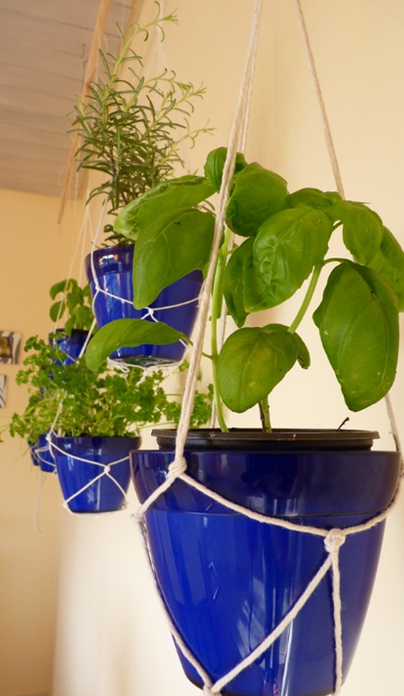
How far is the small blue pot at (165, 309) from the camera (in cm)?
86.3
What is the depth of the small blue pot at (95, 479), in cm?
103.6
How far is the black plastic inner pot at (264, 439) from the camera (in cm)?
37.9
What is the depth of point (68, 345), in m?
1.366
